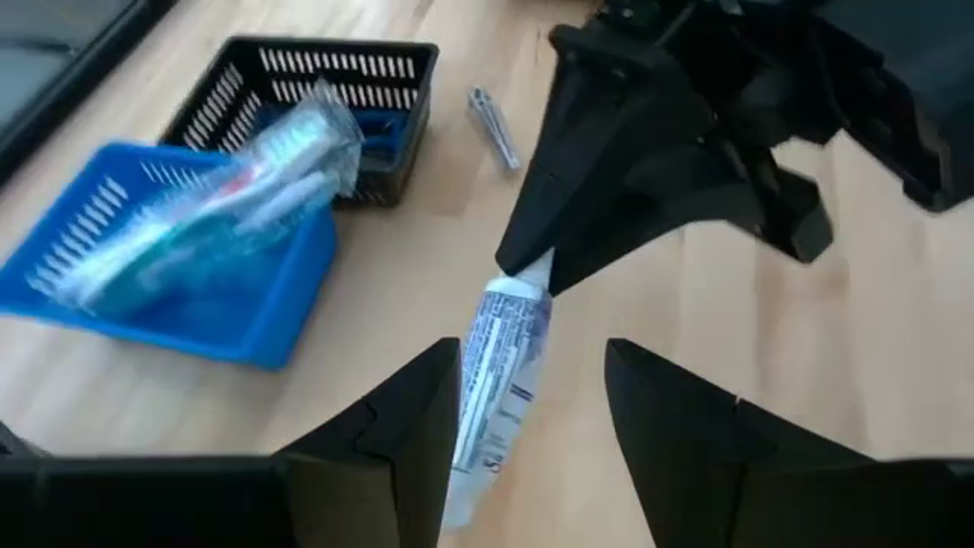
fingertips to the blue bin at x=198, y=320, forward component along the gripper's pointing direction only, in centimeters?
16.7 cm forward.
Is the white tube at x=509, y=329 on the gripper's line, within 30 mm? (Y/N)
Y
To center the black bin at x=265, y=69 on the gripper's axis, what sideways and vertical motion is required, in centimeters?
The gripper should go 17.5 cm to the left and 7.7 cm up.
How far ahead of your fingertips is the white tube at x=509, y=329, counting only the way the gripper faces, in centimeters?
4.4 cm ahead.
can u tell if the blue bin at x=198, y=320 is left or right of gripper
It's left for the blue bin at x=198, y=320.
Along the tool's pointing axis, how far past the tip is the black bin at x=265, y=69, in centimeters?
That'd be 28.9 cm.
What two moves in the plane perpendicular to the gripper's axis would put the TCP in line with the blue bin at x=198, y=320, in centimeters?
The sideways and vertical offset from the gripper's axis to the blue bin at x=198, y=320 is 18.4 cm to the left and 6.7 cm down.
